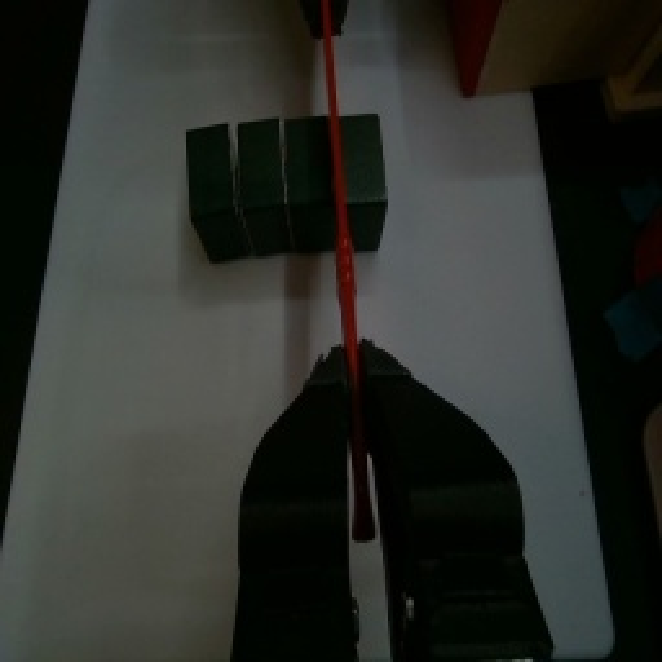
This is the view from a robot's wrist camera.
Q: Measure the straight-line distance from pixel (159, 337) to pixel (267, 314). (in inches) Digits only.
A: 2
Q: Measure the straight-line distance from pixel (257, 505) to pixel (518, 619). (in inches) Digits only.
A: 2
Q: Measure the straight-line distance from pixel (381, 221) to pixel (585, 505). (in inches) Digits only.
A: 5
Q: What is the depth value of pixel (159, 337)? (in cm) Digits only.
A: 18
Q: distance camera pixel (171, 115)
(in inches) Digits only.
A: 8
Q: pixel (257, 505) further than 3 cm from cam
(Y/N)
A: Y
